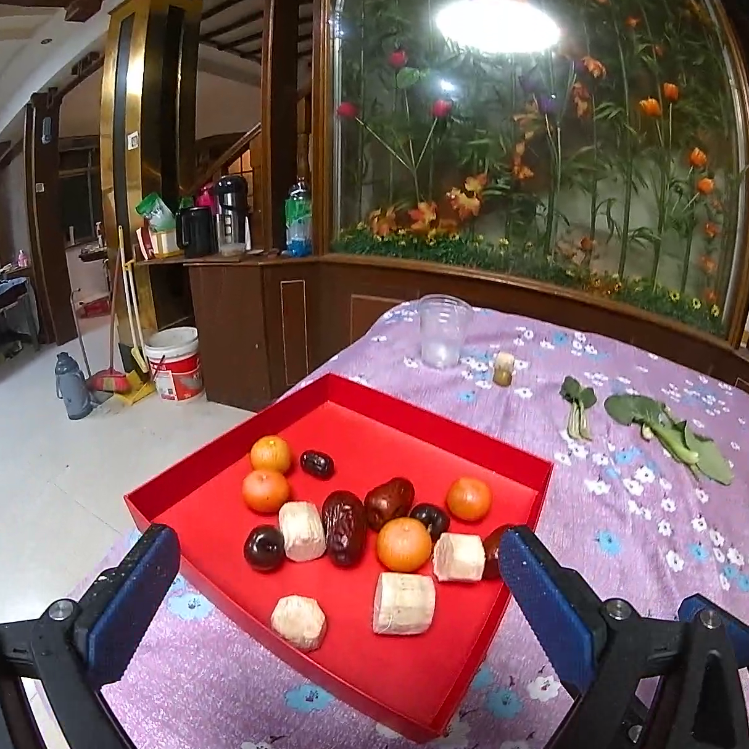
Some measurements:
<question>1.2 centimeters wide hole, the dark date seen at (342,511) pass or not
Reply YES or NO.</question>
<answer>NO</answer>
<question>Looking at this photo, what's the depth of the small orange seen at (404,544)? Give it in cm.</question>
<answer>about 21.8 centimeters</answer>
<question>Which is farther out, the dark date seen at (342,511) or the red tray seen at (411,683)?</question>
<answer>the dark date</answer>
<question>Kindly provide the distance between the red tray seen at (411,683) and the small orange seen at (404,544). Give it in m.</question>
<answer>about 0.085 meters</answer>
